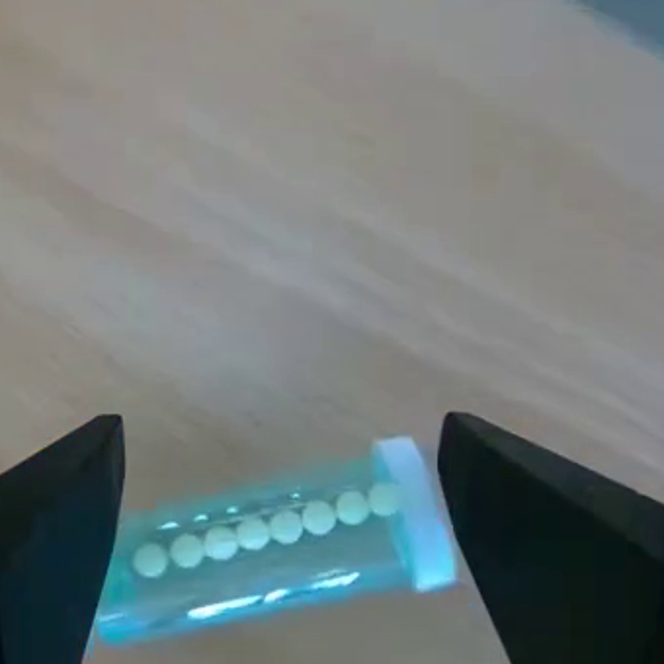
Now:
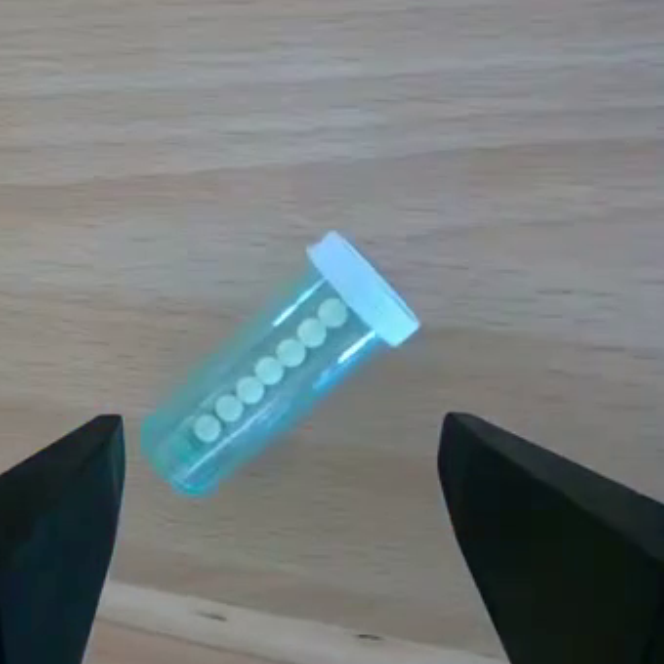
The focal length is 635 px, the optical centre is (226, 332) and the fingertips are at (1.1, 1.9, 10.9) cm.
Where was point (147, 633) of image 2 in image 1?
out of view
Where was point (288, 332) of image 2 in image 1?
[290, 504]
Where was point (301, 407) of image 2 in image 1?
[283, 606]
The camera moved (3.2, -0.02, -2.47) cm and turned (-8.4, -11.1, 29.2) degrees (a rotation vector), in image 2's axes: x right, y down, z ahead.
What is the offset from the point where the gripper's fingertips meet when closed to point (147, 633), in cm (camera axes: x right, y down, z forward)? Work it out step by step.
In image 1: out of view, so can't triangulate
Depth ≈ 16.8 cm
Right of the camera = (x − centre x) × depth / focal length = (147 − 226) × 16.8 / 635 = -2.1 cm
Down from the camera = (y − centre y) × depth / focal length = (633 − 332) × 16.8 / 635 = 8.0 cm
From the fingertips = (right, down, depth) − fingertips = (-2.1, 8.0, 16.8) − (1.1, 1.9, 10.9) = (-3.2, 6.1, 5.9) cm
Between the fingers? no
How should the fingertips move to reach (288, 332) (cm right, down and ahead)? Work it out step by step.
In image 1: (290, 504)
Lens distortion: small
Corrected for the turn = (290, 504) rotated by (8.4, 11.1, -29.2) degrees = (466, 332)
Parallax in x = 466 − 288 = 178 px
Pixels from centre = 466 − 226 = 240 px
Depth = (focal length × move right − pixels from centre × move ahead) / parallax = (635 × 3.2 − 240 × (-2.47)) / 178 = (2032 − (-592.8)) / 178 = 2624.8 / 178 = 14.7 cm
Right of the camera = (x − centre x) × depth / focal length = (288 − 226) × 14.7 / 635 = 1.4 cm
Down from the camera = (y − centre y) × depth / focal length = (332 − 332) × 14.7 / 635 = 0.0 cm
From the fingertips = (right, down, depth) − fingertips = (1.4, 0.0, 14.7) − (1.1, 1.9, 10.9) = (0.3, -1.9, 3.8) cm
Between the fingers? no
